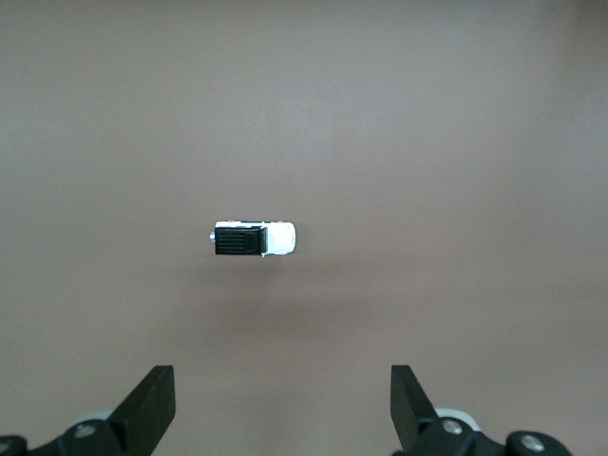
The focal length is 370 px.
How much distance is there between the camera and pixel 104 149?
58.5 cm

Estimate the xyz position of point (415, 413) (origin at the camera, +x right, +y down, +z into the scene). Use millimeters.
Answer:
(34, 57, 114)

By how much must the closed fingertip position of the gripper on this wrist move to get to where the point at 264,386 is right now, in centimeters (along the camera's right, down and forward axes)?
(-6.4, 20.9, 48.2)

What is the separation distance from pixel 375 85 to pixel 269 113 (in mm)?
173

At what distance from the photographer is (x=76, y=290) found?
2.026 feet

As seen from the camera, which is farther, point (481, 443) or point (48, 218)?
point (48, 218)

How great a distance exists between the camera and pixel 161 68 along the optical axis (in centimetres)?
56.9

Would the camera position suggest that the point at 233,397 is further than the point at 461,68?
Yes

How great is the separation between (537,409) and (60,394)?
2.799 feet

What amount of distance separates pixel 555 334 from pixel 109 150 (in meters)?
0.816

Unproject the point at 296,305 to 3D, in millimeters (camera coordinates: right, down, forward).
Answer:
(-17, 125, 627)

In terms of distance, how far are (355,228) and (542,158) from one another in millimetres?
327

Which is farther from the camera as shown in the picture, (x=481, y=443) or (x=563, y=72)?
(x=563, y=72)

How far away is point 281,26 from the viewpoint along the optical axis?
56.3 cm

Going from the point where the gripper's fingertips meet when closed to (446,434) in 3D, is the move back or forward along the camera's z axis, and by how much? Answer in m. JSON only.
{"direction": "back", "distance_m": 0.064}

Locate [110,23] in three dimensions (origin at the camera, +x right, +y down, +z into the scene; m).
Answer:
(-0.300, -0.320, 0.558)

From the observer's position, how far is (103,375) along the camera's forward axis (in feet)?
2.098

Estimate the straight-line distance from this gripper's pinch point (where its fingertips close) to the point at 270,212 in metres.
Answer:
0.453

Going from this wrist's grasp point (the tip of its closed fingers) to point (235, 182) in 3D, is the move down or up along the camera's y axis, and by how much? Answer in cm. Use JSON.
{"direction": "up", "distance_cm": 14.2}

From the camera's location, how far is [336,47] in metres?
0.568

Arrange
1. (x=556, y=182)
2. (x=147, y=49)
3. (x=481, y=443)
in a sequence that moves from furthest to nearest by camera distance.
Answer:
1. (x=556, y=182)
2. (x=147, y=49)
3. (x=481, y=443)

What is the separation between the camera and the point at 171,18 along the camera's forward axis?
0.559m

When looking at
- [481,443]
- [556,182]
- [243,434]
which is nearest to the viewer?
[481,443]

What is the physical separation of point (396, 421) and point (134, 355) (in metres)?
0.610

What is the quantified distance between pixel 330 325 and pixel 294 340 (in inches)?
2.61

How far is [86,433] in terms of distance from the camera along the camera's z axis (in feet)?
0.336

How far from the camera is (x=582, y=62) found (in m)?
0.577
